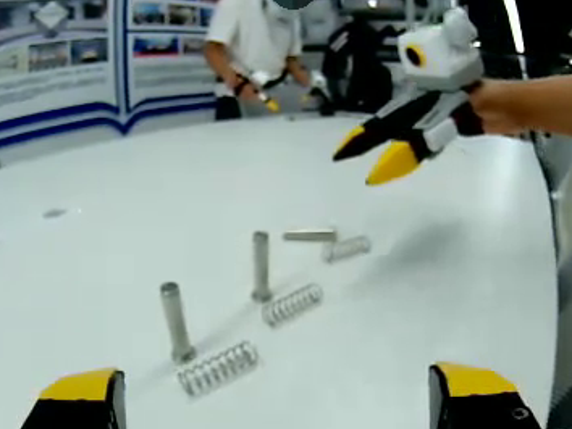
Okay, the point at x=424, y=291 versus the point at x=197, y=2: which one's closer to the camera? point at x=424, y=291
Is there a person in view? yes
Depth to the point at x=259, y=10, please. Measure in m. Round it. 1.3
